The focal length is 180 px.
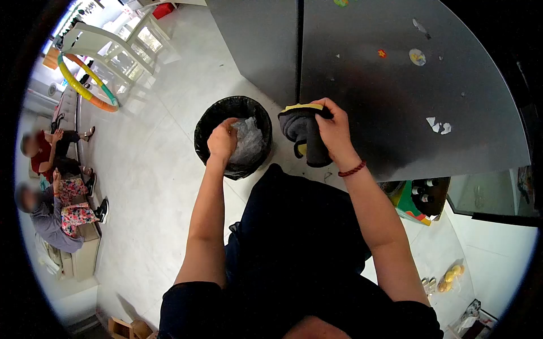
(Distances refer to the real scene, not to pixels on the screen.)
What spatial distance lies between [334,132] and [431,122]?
0.178 metres

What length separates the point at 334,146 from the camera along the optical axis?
30.2 cm

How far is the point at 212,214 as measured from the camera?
0.350 m

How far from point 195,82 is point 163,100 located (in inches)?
10.67

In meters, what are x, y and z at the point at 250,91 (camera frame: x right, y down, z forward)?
(-0.150, -0.409, 0.831)

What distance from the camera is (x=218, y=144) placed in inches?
16.11

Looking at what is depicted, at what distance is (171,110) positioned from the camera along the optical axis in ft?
2.926

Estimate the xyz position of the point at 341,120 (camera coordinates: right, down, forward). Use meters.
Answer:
(0.113, -0.090, 0.295)

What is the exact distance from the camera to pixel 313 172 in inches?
31.24

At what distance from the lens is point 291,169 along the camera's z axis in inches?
31.66

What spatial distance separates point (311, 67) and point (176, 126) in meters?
0.796

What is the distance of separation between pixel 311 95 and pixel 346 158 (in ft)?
1.187

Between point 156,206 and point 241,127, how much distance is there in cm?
76.8

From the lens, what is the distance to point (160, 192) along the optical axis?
0.850 metres

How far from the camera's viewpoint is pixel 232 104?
1.809ft

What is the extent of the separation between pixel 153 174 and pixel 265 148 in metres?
0.799

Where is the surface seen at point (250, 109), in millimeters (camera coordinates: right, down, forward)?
(-95, -202, 557)

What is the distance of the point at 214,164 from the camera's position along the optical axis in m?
0.389
